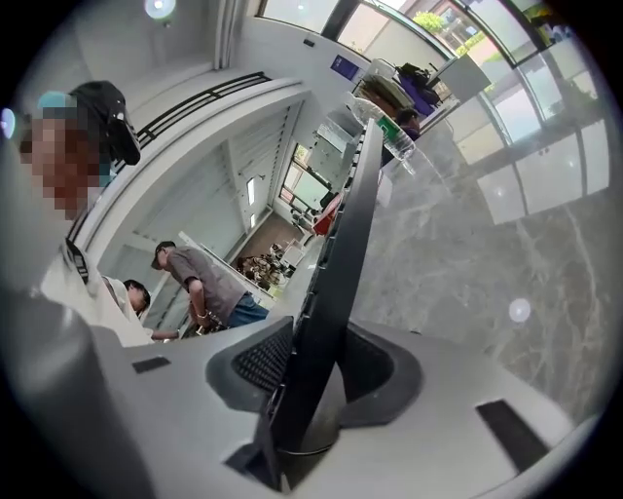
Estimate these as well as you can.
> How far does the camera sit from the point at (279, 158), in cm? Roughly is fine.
407 cm.
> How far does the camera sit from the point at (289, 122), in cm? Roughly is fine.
293 cm.
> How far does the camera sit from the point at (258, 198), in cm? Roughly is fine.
487 cm.
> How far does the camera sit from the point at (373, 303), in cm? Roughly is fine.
14 cm.
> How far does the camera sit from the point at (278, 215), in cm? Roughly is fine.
504 cm.
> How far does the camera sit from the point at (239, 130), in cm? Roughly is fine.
174 cm.
